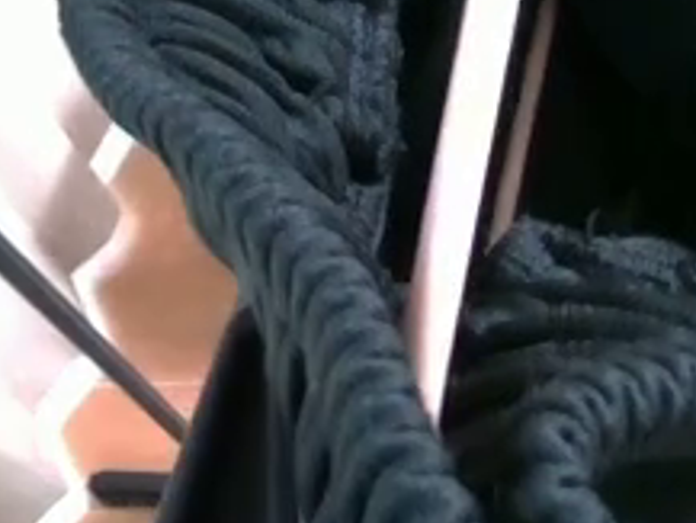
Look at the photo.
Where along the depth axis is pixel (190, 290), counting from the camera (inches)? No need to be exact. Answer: ~57 inches
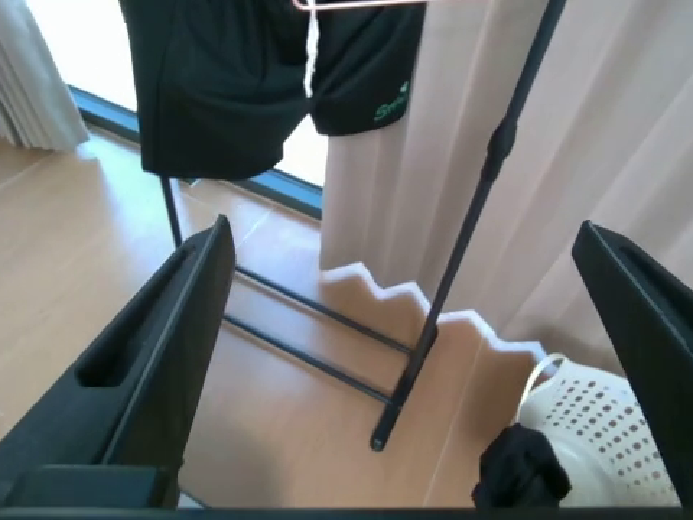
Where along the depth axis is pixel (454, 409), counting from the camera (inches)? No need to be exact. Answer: ~50 inches
